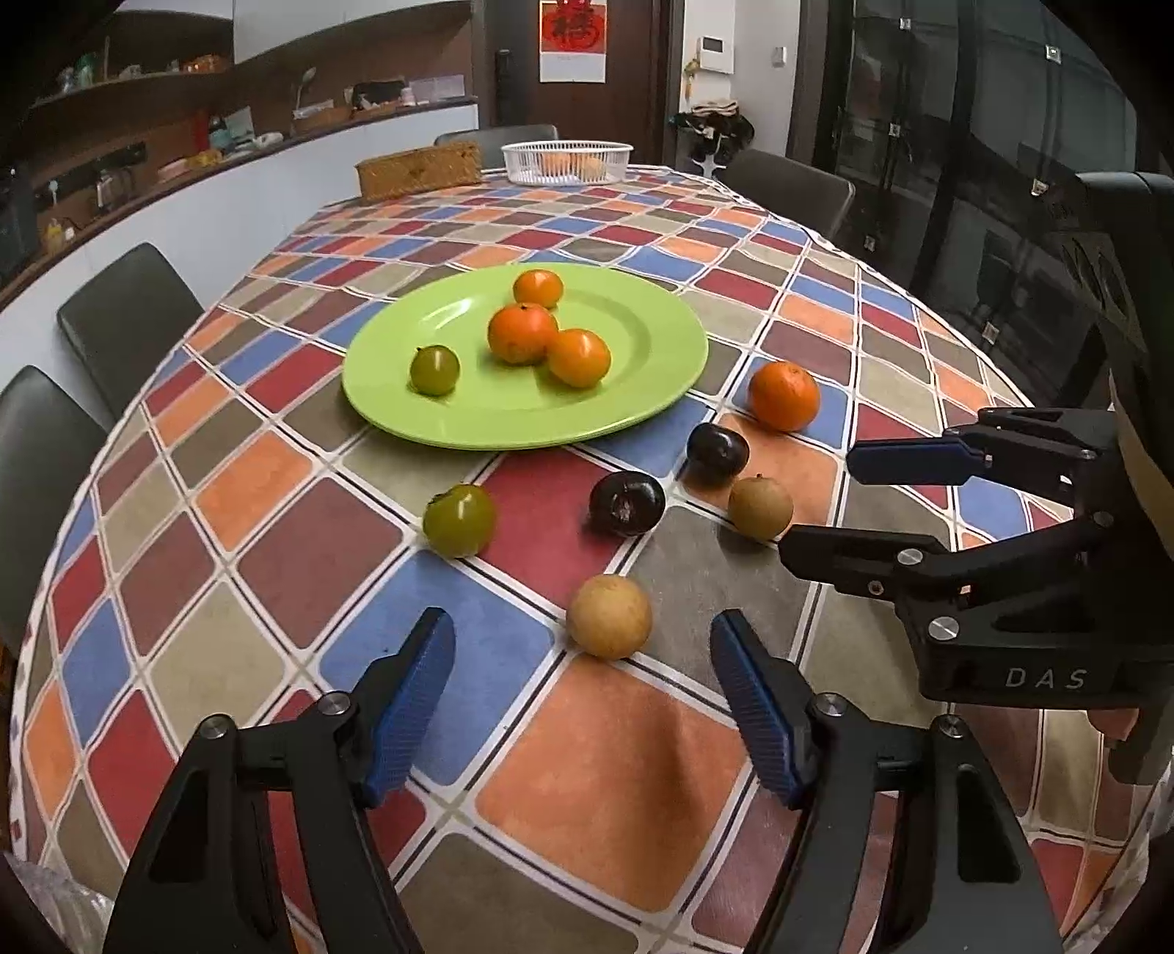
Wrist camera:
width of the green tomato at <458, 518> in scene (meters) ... 0.028
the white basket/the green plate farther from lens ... white basket
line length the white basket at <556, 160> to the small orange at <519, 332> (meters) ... 0.639
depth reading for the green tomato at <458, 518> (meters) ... 0.160
